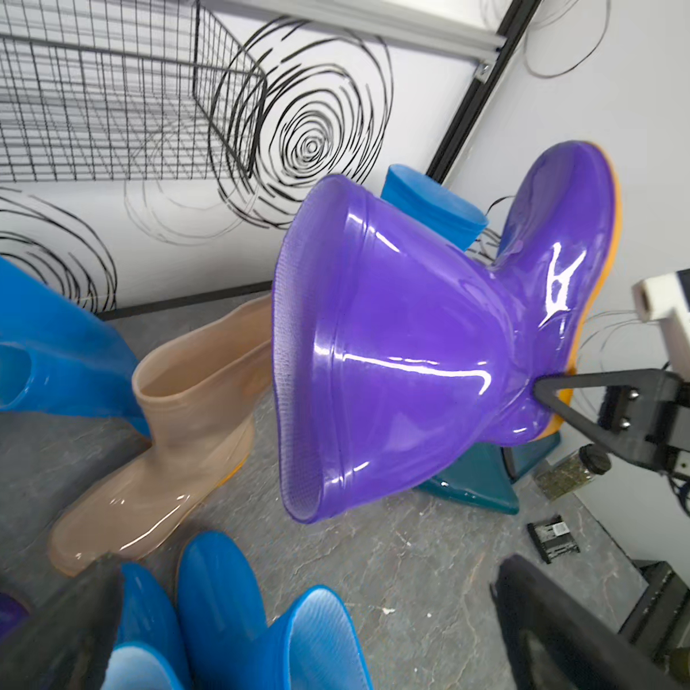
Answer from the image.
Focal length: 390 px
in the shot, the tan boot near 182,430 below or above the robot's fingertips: Above.
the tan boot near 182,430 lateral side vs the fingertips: Left.
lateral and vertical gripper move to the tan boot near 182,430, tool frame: Left by 103 mm; down by 104 mm.
